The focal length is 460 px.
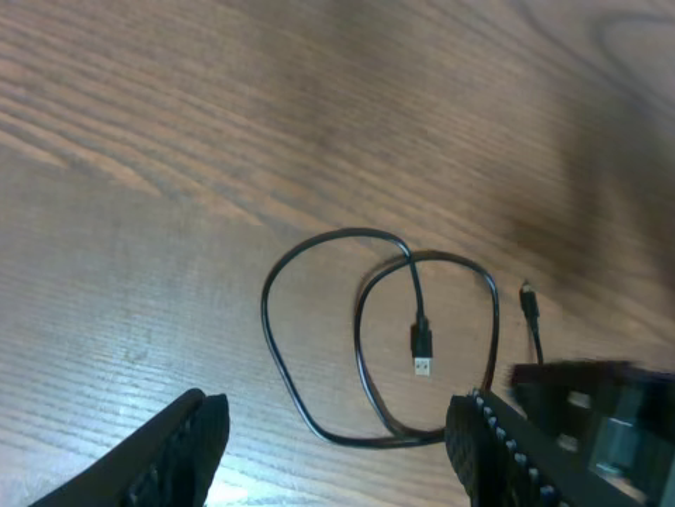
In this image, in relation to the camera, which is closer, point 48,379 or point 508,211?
point 48,379

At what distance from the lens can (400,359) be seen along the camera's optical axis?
0.35 metres

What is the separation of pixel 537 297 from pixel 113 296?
322 mm

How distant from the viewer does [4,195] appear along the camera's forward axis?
0.29 m

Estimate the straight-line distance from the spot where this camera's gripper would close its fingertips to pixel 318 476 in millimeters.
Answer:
272

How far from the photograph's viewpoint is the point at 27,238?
0.956 ft

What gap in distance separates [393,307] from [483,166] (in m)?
0.13

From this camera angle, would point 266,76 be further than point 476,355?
No

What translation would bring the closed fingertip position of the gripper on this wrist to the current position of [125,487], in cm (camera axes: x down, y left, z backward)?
(-0.3, 2.7, 3.6)

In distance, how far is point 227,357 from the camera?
31.9cm

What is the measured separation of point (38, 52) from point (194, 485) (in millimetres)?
317

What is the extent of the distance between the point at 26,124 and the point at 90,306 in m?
0.12

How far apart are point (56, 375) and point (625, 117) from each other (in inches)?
19.16

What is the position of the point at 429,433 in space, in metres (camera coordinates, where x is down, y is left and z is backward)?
(0.139, -0.072, -0.353)

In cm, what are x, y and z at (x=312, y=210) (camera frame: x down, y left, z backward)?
(-3.1, 1.8, -33.2)

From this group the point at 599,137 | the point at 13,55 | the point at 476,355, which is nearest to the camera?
the point at 13,55

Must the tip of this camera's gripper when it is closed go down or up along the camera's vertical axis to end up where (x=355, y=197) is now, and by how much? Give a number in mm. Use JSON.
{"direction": "up", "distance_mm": 75}

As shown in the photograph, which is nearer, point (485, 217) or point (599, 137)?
point (485, 217)

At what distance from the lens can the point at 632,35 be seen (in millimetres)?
396

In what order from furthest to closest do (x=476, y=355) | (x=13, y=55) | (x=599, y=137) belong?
(x=599, y=137)
(x=476, y=355)
(x=13, y=55)

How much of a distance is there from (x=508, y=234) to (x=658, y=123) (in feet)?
0.60

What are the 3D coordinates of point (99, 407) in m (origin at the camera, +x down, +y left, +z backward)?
(0.102, 0.157, -0.301)

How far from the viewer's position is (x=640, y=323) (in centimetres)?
39.7

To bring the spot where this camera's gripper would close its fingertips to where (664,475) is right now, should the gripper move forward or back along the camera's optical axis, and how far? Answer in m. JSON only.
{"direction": "forward", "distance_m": 0.080}

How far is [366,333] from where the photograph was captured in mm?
342

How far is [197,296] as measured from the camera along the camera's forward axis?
12.40 inches

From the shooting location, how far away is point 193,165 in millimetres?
314
